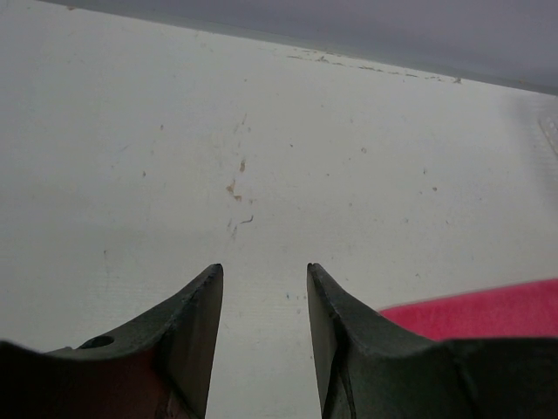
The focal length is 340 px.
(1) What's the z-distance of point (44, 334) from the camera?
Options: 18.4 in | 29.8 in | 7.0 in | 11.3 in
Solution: 11.3 in
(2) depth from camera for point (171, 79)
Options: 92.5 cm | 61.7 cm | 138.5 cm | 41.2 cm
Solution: 41.2 cm
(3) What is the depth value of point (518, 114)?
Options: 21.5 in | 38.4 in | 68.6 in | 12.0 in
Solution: 21.5 in
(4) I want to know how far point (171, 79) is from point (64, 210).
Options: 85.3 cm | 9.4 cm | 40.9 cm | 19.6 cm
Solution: 19.6 cm
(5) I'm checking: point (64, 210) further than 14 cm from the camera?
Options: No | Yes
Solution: Yes
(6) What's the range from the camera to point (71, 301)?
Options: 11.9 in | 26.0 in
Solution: 11.9 in
